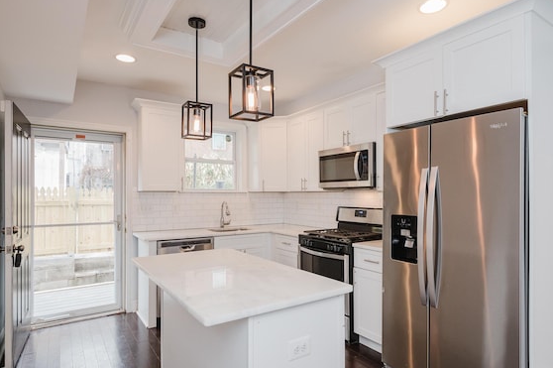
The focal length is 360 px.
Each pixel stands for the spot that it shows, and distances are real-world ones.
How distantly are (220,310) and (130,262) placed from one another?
324 centimetres

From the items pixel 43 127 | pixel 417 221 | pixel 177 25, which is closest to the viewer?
pixel 417 221

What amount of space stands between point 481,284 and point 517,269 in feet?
0.72

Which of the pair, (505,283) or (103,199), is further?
(103,199)

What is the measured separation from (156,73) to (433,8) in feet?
8.75

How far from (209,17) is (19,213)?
2.22 m

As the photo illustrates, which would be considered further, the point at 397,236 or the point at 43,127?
the point at 43,127

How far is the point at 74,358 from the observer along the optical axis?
3.02m

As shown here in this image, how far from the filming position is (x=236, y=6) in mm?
2610

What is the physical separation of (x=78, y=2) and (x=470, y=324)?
270cm

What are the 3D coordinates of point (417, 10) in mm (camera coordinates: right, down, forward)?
(973, -1193, 2454)

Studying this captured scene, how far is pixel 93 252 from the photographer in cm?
421

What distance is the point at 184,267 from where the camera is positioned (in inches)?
87.4

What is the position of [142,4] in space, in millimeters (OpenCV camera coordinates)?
(-847, -1134, 2330)

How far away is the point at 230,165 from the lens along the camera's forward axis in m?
5.00

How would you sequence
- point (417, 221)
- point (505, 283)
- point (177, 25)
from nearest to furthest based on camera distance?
point (505, 283), point (417, 221), point (177, 25)

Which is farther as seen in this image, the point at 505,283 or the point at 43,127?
the point at 43,127

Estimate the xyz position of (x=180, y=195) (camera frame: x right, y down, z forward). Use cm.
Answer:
(-119, 15, 454)

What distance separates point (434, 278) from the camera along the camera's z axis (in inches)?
87.2

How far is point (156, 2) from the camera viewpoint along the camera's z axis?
2259mm

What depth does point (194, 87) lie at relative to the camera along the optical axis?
4.24m

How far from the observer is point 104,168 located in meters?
4.27

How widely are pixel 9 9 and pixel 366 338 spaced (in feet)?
10.9
